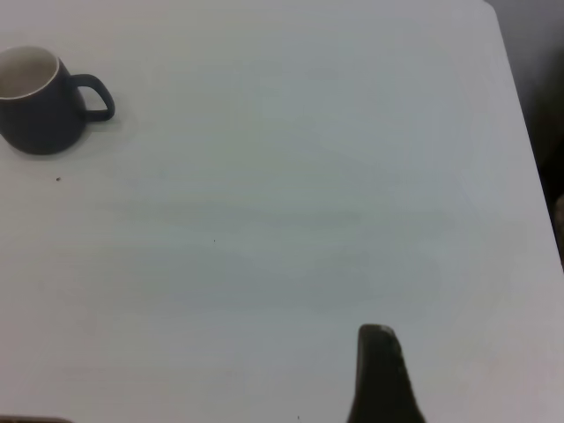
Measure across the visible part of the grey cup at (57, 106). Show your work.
Physical size ≈ 10.5 cm
Edges: (57, 56), (57, 152)
Apparent size = 152 − 56 = 96 px
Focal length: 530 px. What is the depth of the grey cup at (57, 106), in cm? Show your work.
Distance from the camera = focal length × physical size / apparent size = 530 × 10.5 / 96 = 58.0 cm
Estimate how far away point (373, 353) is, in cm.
10.9
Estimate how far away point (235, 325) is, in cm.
48.9
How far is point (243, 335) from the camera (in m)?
0.485
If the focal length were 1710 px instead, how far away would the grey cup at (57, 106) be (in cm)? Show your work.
Distance from the camera = focal length × physical size / apparent size = 1710 × 10.5 / 96 = 187.0 cm
